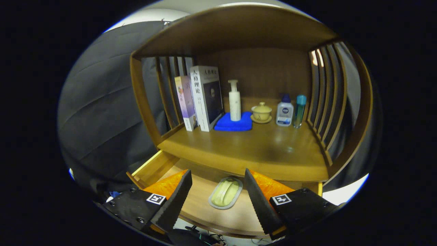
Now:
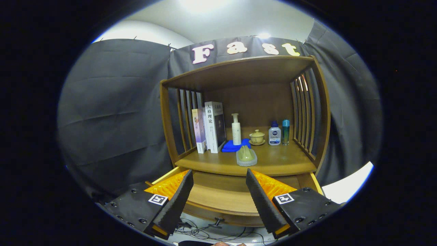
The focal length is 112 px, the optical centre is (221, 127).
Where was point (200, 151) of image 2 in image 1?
[189, 129]
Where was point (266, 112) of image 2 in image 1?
[276, 82]
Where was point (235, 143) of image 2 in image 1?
[232, 119]
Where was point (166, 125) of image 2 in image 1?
[140, 103]
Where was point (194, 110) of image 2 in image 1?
[177, 79]
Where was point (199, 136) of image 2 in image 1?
[185, 110]
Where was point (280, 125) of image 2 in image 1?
[293, 100]
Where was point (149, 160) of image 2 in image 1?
[145, 136]
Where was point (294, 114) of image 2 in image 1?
[311, 90]
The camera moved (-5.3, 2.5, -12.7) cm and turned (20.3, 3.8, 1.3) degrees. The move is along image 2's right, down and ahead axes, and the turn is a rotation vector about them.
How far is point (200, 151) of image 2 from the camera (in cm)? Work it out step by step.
In image 1: (189, 129)
Lens distortion: too large to triangulate
Estimated depth ≈ 50.5 cm
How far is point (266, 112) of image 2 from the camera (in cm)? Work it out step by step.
In image 1: (276, 82)
Lens distortion: too large to triangulate
Estimated depth ≈ 57.9 cm
